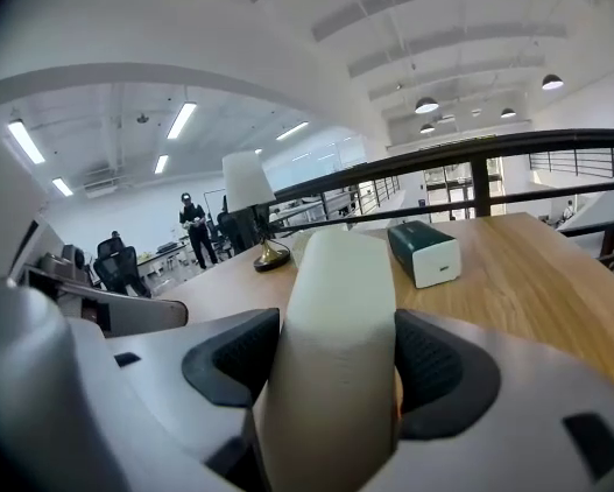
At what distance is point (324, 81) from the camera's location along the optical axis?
233.7 cm

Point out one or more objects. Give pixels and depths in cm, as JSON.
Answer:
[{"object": "block", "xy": [336, 317], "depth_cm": 8.2}]

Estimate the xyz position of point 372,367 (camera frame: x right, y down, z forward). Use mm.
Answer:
(28, 57, 70)

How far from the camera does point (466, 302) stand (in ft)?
0.62

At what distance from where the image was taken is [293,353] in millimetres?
78

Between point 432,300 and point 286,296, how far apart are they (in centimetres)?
29.3

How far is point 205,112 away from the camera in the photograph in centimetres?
325.0

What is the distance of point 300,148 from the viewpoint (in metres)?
5.30

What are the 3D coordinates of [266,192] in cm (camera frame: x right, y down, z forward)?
(-13.1, -16.5, 53.7)

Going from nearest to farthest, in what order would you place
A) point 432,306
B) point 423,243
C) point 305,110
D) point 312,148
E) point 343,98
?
1. point 432,306
2. point 423,243
3. point 305,110
4. point 343,98
5. point 312,148

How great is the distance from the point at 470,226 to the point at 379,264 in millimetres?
517

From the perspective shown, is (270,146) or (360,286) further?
(270,146)

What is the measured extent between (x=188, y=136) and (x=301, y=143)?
340.7 cm

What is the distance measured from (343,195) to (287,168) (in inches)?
127.43

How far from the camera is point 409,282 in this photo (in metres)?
0.29

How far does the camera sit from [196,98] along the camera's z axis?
269.5 centimetres

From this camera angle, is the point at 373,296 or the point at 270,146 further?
the point at 270,146

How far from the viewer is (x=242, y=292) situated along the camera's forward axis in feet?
1.59
